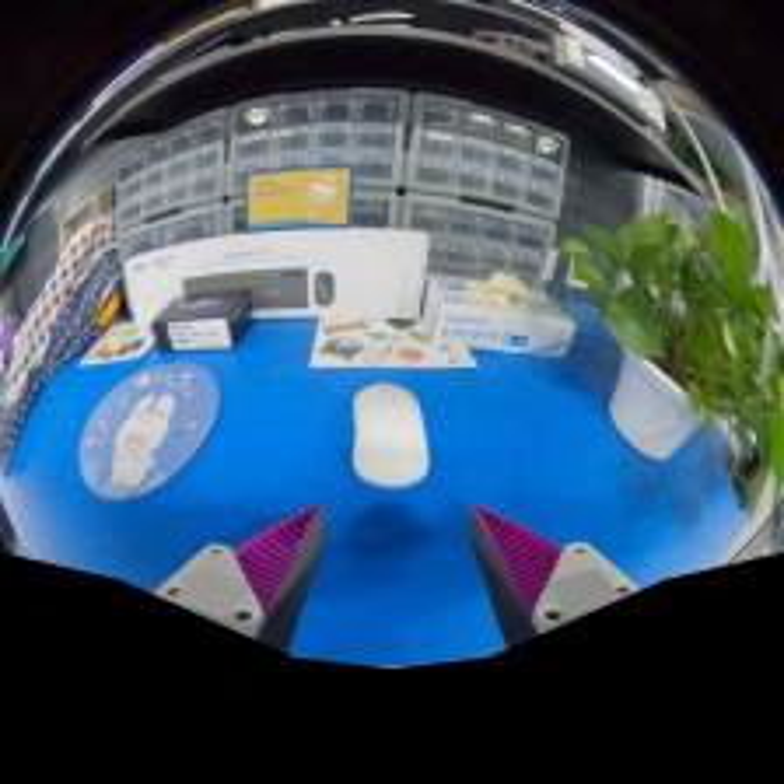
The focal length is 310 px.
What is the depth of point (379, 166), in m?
0.365
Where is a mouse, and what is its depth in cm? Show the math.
Position in the image: (390, 439)
Edge pixels: (355, 435), (425, 435)
Size in the image = 425 - 355 = 70 px
Physical size ~ 5.7 cm
Distance from the camera = focal length * physical size / size in the image = 310 * 5.7 / 70 = 25.2 cm
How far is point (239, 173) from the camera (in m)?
0.339
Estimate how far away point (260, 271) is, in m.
0.395
